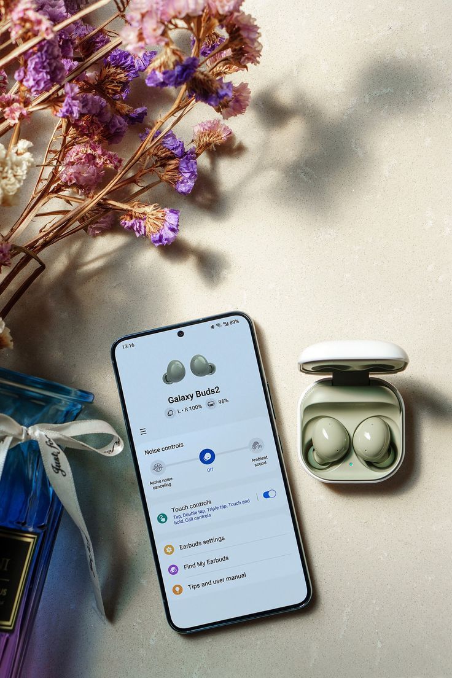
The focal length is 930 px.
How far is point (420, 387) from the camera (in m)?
0.454
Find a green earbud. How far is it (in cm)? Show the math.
Location: (374, 442)
Edge pixels: (365, 419), (384, 468)
Size in pixels = sqrt((384 - 365)**2 + (468 - 419)**2) = 53 px
Actual size ~ 2.4 cm
Depth = focal length * actual size / size in pixels = 930 * 2.4 / 53 = 42.1 cm
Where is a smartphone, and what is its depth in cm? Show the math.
Location: (212, 471)
Edge pixels: (179, 325), (242, 620)
Size in pixels = sqrt((242 - 179)**2 + (620 - 325)**2) = 302 px
Actual size ~ 14.9 cm
Depth = focal length * actual size / size in pixels = 930 * 14.9 / 302 = 45.9 cm
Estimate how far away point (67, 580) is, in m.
0.467
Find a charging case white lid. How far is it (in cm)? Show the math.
Location: (352, 357)
Edge pixels: (300, 358), (406, 357)
Size in pixels = sqrt((406 - 300)**2 + (358 - 357)**2) = 106 px
Actual size ~ 4.7 cm
Depth = focal length * actual size / size in pixels = 930 * 4.7 / 106 = 41.2 cm
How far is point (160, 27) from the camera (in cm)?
37.1
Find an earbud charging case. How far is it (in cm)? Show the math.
Location: (351, 403)
Edge pixels: (348, 481), (354, 341)
Size in pixels = sqrt((354 - 348)**2 + (481 - 341)**2) = 140 px
Actual size ~ 6.6 cm
Depth = focal length * actual size / size in pixels = 930 * 6.6 / 140 = 43.8 cm
